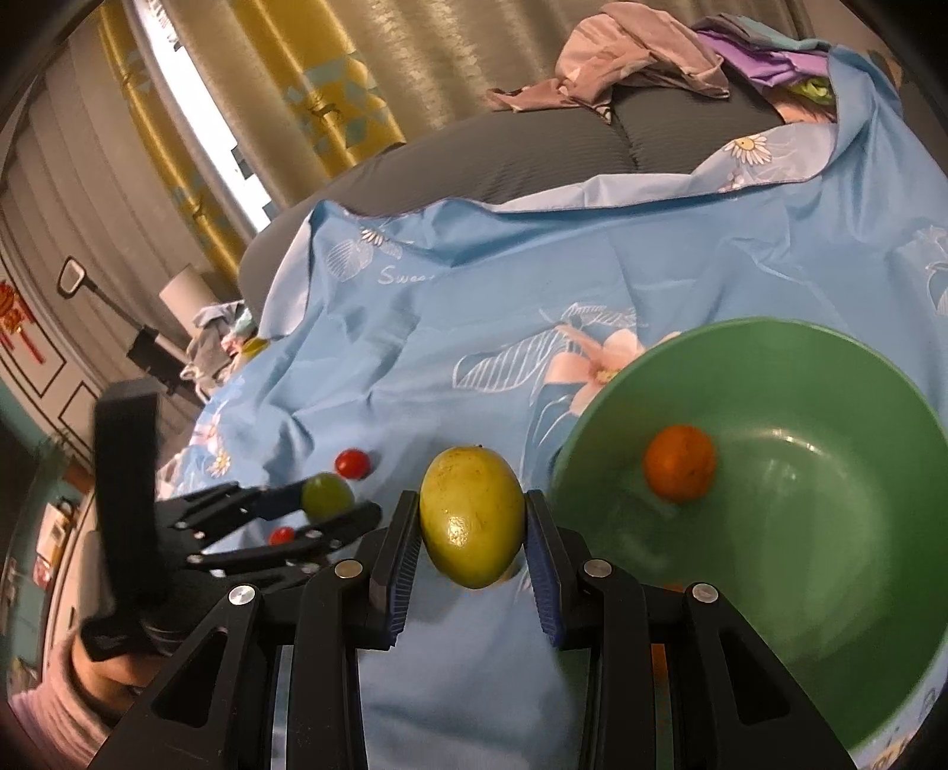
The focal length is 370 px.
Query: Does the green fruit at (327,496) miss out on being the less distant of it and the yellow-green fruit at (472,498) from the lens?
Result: yes
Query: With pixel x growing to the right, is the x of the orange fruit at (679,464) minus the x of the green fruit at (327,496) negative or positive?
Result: positive
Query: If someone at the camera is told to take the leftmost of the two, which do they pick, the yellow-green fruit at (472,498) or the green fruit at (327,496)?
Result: the green fruit
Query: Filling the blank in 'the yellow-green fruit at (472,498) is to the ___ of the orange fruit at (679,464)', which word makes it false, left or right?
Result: right
